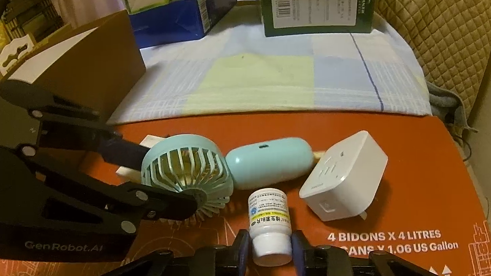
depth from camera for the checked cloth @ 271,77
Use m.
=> 0.28 metres or so.
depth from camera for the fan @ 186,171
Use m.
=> 0.14 metres or so.
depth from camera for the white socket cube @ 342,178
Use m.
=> 0.13 metres or so.
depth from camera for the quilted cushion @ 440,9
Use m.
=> 0.39 metres or so.
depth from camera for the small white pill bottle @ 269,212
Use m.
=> 0.13 metres or so.
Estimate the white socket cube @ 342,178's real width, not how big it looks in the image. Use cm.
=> roughly 6 centimetres
